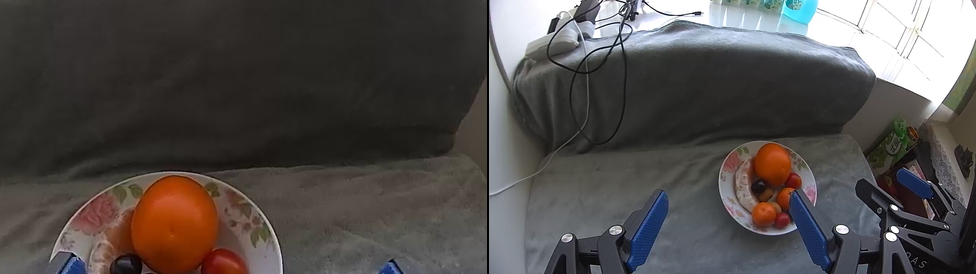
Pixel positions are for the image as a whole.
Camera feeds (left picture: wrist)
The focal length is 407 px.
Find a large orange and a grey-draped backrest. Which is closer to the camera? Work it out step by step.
Large orange: pixel (176, 225), depth ~ 27.8 cm
Grey-draped backrest: pixel (161, 43), depth ~ 31.5 cm
Comparison: 27.8 < 31.5
Closer to the camera: large orange
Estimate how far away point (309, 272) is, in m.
0.311
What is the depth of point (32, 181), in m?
0.408
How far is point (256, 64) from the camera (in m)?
0.330
